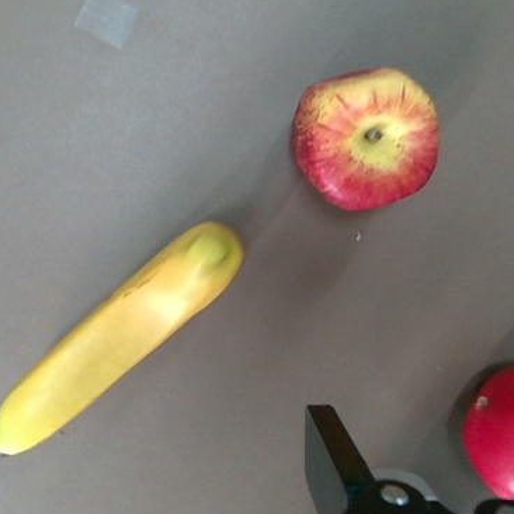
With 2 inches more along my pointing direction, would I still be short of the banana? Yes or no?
yes
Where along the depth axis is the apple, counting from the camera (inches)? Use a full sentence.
The apple is at a depth of 10.0 inches.
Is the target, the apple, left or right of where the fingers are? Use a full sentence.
To center on the apple, the arm must translate right.
